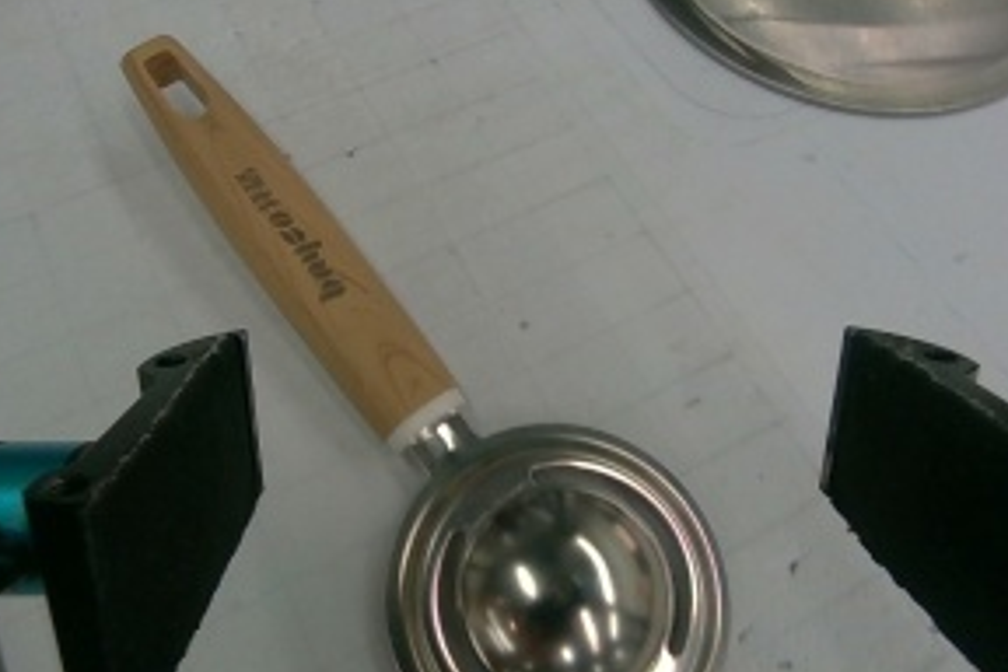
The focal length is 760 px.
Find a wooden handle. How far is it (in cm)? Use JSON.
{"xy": [320, 281], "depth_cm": 16.9}
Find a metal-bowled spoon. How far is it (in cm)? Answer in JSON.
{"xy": [558, 579], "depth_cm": 15.8}
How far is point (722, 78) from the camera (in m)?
0.23
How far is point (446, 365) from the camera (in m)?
0.18
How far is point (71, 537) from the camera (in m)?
0.06
